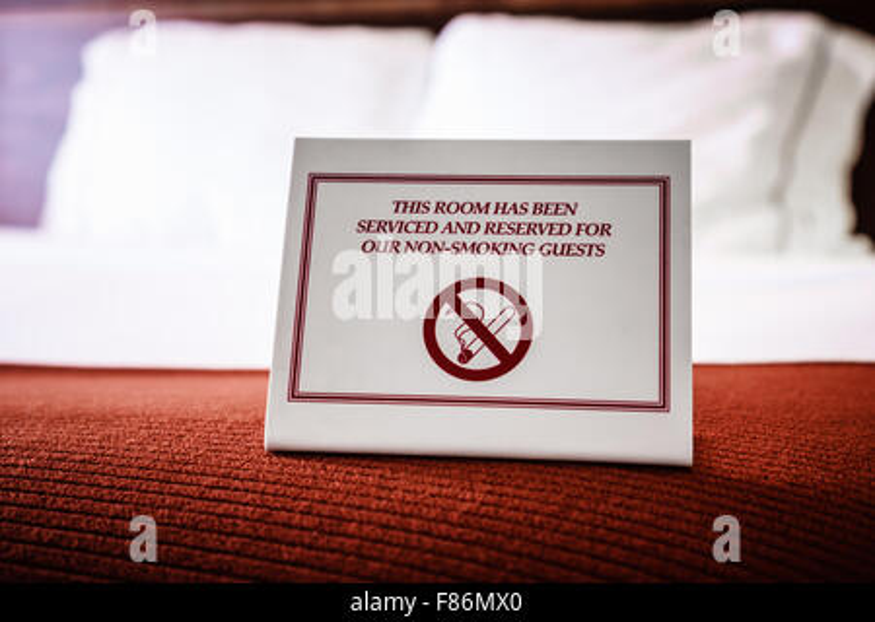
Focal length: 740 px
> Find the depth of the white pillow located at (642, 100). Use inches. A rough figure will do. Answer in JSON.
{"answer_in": 41}
